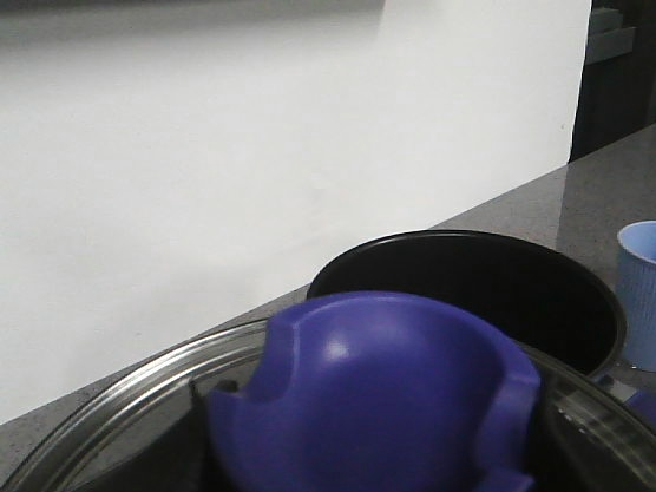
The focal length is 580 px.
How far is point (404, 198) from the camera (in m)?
0.642
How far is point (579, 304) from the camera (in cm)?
35.6
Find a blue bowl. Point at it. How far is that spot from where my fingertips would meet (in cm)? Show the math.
Where the fingertips would meet: at (376, 425), depth ~ 11.6 cm
Blue bowl: at (373, 431), depth ~ 10.6 cm
Ahead = object depth - fingertip depth = 10.6 - 11.6 = -1.0 cm
Right of the fingertips ~ 0.0 cm
Down from the fingertips ~ -0.2 cm
Total distance = sqrt(ahead**2 + right**2 + down**2) = sqrt((-1.0)**2 + 0.0**2 + (-0.2)**2) = 1.0 cm
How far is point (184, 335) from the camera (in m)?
0.515
